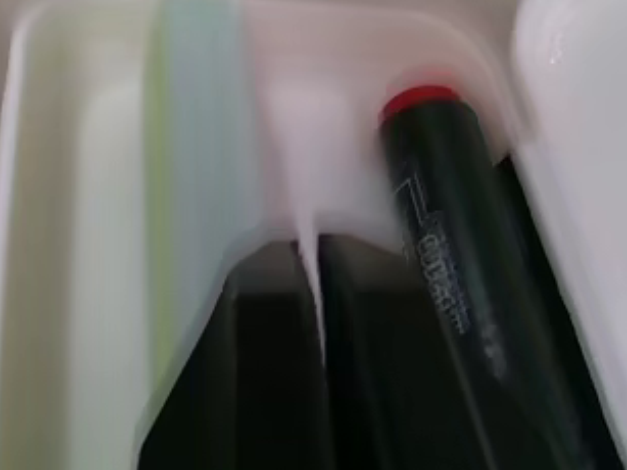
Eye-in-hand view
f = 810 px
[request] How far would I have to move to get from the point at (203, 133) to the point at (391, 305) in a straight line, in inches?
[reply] 2.9 inches
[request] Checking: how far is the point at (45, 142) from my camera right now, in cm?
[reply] 14.2 centimetres
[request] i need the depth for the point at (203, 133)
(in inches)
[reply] 5.5 inches
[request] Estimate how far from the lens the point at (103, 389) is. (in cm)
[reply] 12.6 centimetres
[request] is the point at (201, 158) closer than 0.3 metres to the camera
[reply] yep
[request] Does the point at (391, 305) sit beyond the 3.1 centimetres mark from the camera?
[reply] yep
